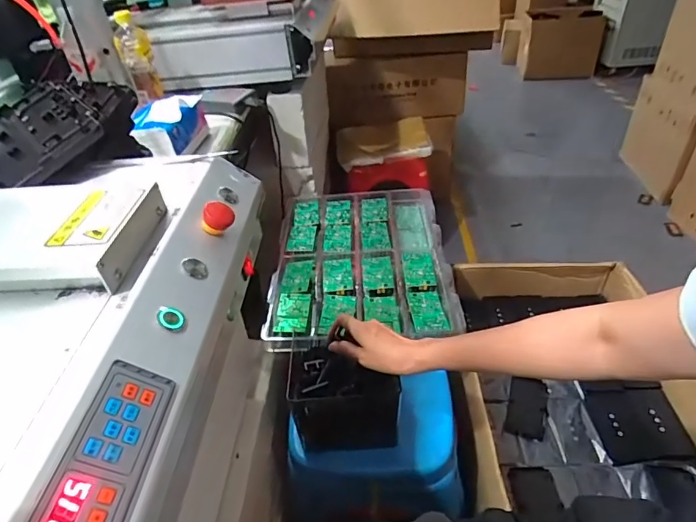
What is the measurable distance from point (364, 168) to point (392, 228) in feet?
1.49

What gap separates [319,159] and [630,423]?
1.06 m

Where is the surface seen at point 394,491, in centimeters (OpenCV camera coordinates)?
(7.1, 35.0, 68.5)

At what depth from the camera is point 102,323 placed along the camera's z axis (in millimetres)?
317

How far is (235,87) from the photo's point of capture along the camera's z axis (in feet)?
3.41

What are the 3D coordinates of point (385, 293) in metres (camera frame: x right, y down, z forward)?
(0.073, 0.062, 0.878)

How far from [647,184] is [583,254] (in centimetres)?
36.0

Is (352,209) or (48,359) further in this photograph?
(352,209)

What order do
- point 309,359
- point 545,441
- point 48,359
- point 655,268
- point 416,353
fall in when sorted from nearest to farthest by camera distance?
point 48,359
point 416,353
point 309,359
point 545,441
point 655,268

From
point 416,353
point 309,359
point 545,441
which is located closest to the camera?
point 416,353

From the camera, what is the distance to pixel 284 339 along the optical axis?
0.79 m

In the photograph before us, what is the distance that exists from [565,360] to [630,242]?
1625 millimetres

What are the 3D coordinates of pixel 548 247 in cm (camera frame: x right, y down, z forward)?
(84.8, -5.8, 190.4)

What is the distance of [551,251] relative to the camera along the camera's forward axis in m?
1.91

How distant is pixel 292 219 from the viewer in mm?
1075

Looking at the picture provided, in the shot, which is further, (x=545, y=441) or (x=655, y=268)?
(x=655, y=268)

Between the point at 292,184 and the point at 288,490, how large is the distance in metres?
0.74

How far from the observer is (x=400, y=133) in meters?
1.50

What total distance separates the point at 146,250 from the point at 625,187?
197.4 centimetres

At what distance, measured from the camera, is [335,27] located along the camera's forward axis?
1.34 meters

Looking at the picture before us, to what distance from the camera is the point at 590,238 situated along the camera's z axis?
184.9 centimetres

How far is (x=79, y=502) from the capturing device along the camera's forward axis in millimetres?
234
